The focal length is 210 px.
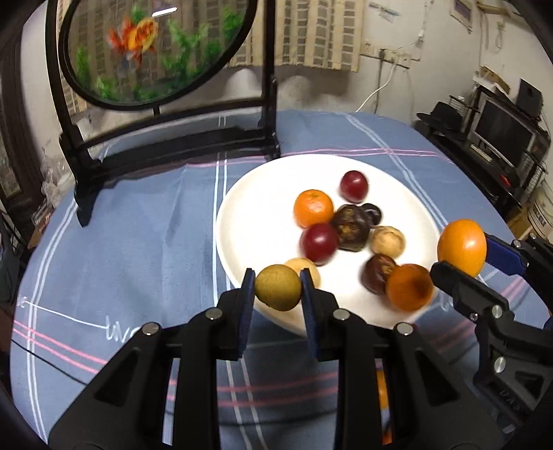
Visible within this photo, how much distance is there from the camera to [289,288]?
10.5cm

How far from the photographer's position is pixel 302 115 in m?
0.456

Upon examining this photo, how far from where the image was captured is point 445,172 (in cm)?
32.6

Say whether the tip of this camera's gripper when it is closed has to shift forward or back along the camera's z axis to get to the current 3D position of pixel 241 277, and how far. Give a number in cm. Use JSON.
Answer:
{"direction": "forward", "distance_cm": 4.1}

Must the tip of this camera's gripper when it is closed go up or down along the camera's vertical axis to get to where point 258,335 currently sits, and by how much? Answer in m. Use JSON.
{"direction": "down", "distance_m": 0.063}

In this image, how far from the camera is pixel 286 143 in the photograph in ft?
1.199

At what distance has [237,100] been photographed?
0.905 feet

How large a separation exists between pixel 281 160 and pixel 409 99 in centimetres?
113.7

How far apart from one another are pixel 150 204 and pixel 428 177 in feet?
1.509

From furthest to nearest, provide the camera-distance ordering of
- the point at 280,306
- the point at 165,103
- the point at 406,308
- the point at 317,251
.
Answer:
the point at 165,103 → the point at 317,251 → the point at 406,308 → the point at 280,306

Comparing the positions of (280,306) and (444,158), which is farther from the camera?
(444,158)

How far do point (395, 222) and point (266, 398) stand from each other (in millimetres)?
246

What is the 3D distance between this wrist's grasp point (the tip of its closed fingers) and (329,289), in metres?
0.083

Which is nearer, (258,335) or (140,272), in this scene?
(258,335)

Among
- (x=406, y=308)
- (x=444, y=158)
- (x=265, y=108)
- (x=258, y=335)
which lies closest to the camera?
(x=406, y=308)

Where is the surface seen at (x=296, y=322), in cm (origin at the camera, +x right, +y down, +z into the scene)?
(1.5, 7.6, 14.6)

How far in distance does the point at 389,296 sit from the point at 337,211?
0.100m

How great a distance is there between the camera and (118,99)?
0.676 feet

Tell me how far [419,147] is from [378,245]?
1.123 ft

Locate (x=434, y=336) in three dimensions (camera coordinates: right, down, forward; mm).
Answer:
(163, 119, 147)

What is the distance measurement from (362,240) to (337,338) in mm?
151

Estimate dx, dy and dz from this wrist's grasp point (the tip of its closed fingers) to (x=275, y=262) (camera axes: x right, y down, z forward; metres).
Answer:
(0.000, 0.007, 0.078)

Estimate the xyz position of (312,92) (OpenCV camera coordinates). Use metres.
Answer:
(0.169, -0.593, 0.859)

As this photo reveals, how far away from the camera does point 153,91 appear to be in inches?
8.71

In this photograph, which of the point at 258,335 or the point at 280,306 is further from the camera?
the point at 258,335

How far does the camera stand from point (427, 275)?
138 millimetres

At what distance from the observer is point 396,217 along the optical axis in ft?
0.816
